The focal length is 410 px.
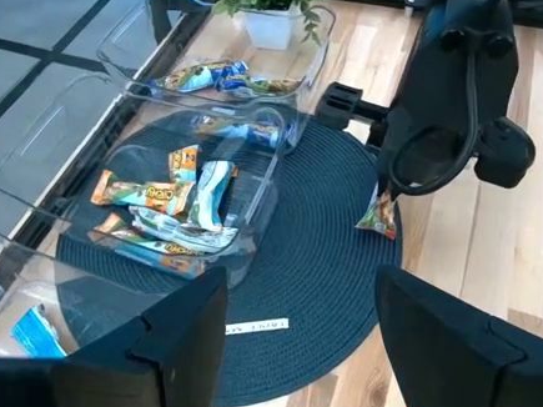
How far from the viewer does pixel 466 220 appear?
43.5 centimetres

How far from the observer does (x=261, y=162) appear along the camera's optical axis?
19.47 inches

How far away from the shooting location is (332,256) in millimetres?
421

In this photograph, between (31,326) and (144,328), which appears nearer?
(144,328)

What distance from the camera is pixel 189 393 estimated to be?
72 millimetres

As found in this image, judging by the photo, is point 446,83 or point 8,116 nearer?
point 446,83

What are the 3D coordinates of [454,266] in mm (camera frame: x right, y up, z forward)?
(185, -64, 407)

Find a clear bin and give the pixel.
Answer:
(177,199)

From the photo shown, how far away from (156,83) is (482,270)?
46.9 centimetres

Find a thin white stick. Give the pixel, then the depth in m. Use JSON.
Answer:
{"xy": [259, 325], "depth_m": 0.387}

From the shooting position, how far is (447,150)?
0.958ft

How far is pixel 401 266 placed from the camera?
16.18 inches

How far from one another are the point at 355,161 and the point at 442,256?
0.148 m

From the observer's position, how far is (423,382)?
0.079 meters

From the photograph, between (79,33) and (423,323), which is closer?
(423,323)

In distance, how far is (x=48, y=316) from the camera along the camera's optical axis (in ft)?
1.337

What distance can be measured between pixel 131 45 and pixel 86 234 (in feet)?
0.855

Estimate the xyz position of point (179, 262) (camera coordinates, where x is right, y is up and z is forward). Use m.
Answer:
(-0.092, -0.059, 0.400)

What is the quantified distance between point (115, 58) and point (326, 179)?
30.5cm
